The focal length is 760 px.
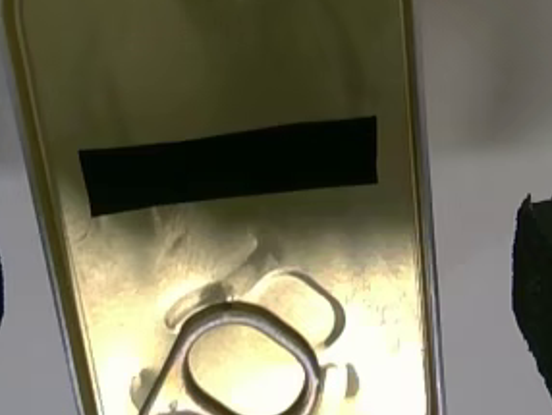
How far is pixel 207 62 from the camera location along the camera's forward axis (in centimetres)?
10.5

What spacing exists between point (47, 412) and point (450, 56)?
0.383 feet

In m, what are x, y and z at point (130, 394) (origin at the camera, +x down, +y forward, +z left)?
(0.029, 0.121, 0.023)

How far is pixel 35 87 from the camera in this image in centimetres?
10.7

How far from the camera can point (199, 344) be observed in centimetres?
11.8

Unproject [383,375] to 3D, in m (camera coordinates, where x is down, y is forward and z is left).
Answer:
(0.026, 0.118, -0.017)

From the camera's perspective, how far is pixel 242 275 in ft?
0.376

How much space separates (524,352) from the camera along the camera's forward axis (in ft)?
0.553

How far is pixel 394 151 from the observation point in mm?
108

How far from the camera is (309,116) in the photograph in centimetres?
10.7

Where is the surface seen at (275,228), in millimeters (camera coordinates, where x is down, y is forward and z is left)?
(3, 112, 0)

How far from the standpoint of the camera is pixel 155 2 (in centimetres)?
10.3

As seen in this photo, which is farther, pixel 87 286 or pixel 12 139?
pixel 12 139

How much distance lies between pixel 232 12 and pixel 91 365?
0.192 feet

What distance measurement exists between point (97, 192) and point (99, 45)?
2.1 cm

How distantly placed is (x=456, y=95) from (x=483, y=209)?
0.025 m

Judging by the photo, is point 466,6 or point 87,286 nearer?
point 87,286

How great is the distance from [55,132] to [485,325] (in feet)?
0.339

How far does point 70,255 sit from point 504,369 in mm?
103

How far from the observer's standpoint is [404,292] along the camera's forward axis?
114 millimetres

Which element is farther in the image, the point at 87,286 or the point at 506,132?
the point at 506,132
